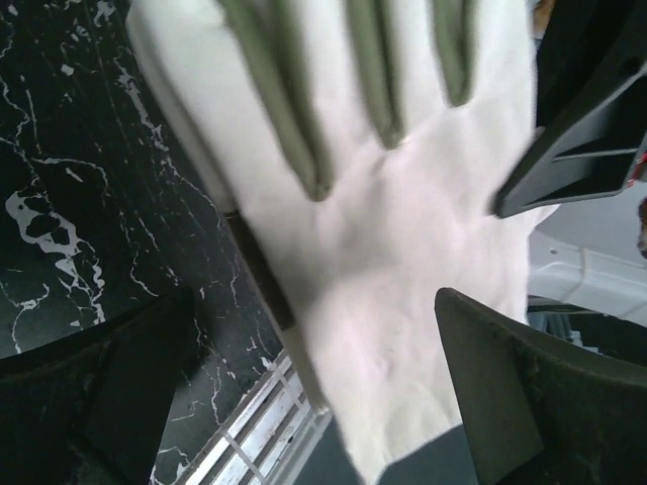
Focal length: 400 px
Robot, how far forward along the gripper's axis is the glove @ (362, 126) from your fingertips? Answer in a sentence.
Depth-wise, along the approach, the glove lies in front of the fingers by 4.3 centimeters.
How far to the left or right of where the gripper is pointing is the glove? Answer in a sentence.
Lining my fingers up with the glove takes a sideways move of 1.7 centimeters right.
